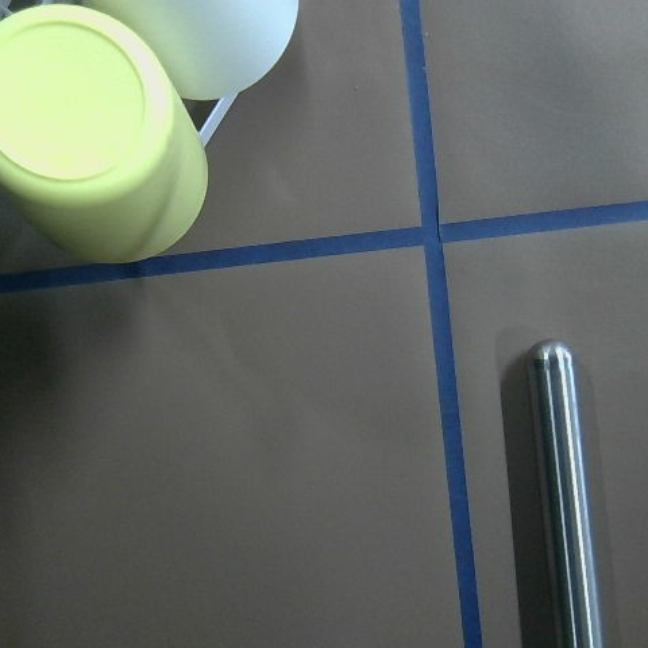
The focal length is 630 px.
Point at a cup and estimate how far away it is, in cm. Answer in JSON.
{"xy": [74, 118], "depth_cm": 17.4}
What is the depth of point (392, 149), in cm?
32.2
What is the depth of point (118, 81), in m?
0.17
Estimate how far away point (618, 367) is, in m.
0.32
